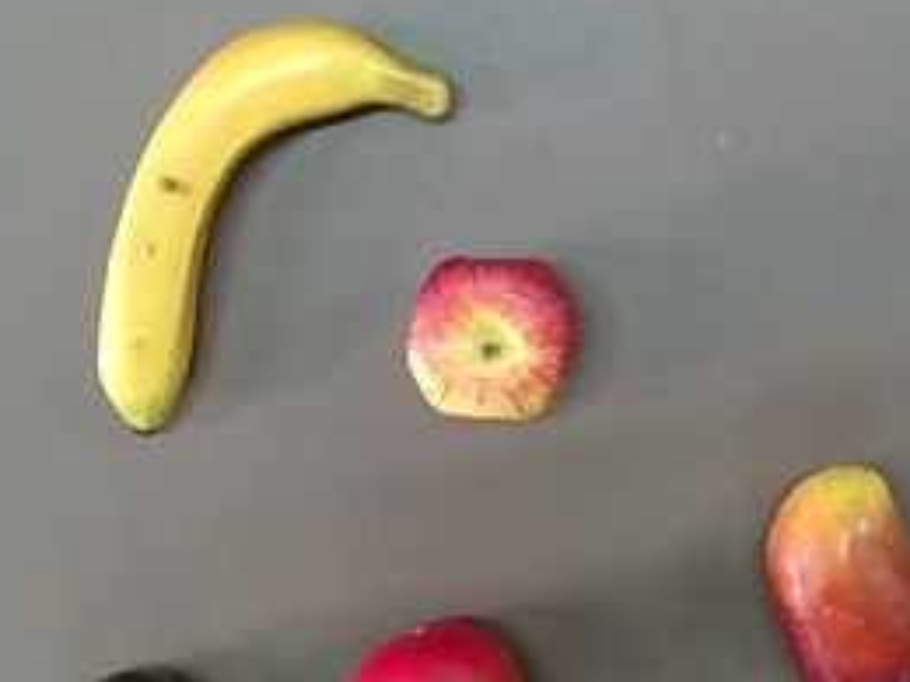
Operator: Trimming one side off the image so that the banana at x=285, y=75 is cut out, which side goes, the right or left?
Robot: left
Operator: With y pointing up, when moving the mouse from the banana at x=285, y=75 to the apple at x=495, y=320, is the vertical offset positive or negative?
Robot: negative
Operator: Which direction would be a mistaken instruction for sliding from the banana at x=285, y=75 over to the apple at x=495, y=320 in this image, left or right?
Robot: left
